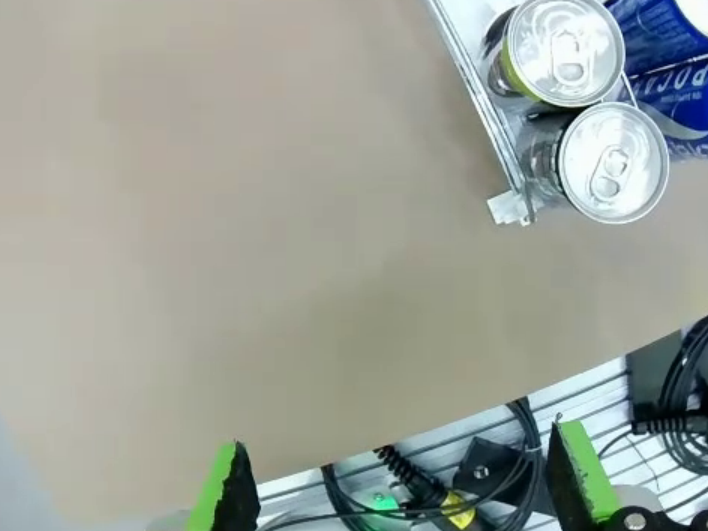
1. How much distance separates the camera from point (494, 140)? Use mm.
Estimated at 331 mm.
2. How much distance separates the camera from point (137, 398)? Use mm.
Estimated at 409 mm.
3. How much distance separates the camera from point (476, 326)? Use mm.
Estimated at 362 mm.
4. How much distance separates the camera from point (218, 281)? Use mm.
Estimated at 378 mm.
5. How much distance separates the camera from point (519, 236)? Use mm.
Estimated at 346 mm.
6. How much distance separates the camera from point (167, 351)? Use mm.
Estimated at 396 mm.
